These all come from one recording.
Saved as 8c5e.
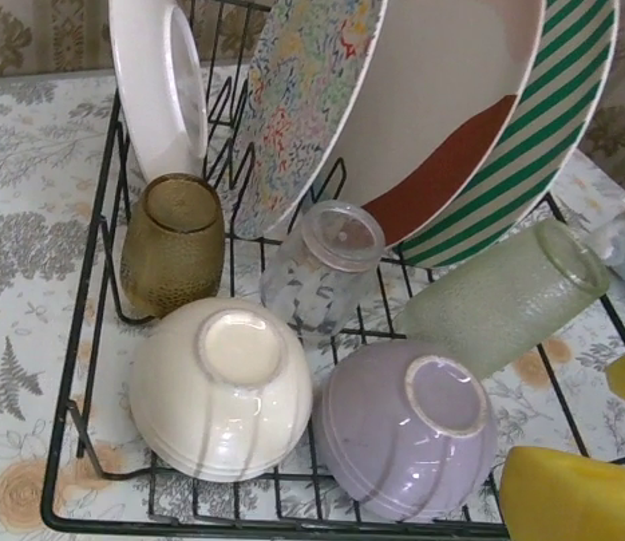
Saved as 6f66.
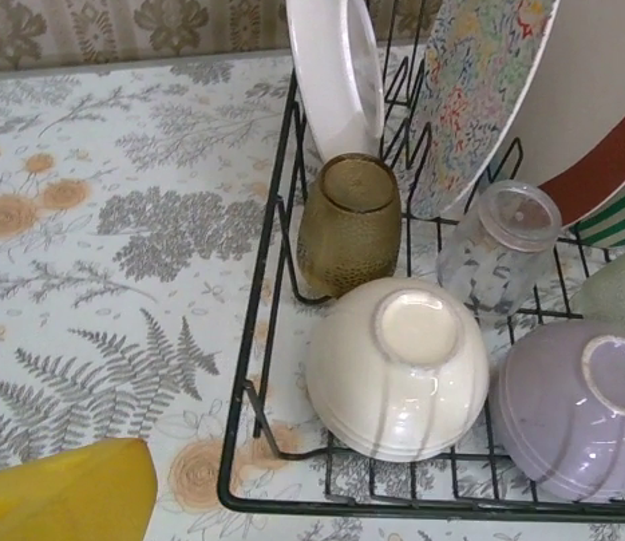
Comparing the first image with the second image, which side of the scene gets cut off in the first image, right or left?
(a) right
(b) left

(b)

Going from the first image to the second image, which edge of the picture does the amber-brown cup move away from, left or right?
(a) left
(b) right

(a)

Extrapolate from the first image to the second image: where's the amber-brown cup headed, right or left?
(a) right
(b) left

(a)

